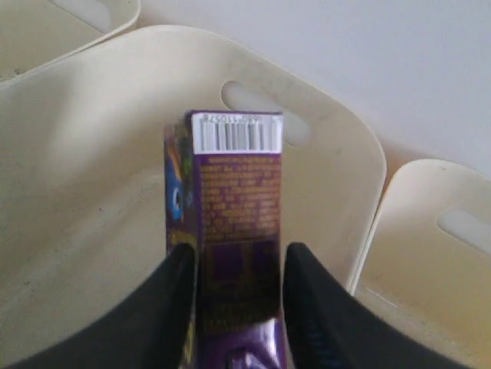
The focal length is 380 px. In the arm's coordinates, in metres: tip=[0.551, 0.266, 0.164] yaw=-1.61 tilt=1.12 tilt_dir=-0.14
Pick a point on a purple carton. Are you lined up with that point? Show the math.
Purple carton: at (237, 200)
Spot straight below the gripper: (242, 269)
Offset right in the image ≈ -0.008 m
Offset up in the image ≈ 0.007 m
Image right, in the arm's axes = (cos(yaw), sin(yaw)) = (cos(-1.61), sin(-1.61)) = (-0.039, -0.999)
Image up, in the arm's axes = (-sin(yaw), cos(yaw)) = (0.999, -0.039)
Move = offset right × image right + offset up × image up = -0.008 × (-0.039, -0.999) + 0.007 × (0.999, -0.039) = (0.007, 0.008) m
New position = tip + move = (0.551, 0.266) + (0.007, 0.008) = (0.558, 0.274) m
Length of the move = √(0.007² + 0.008²) = 0.011 m
Lined up (within 0.02 m)? 0.011 < 0.02, so yes
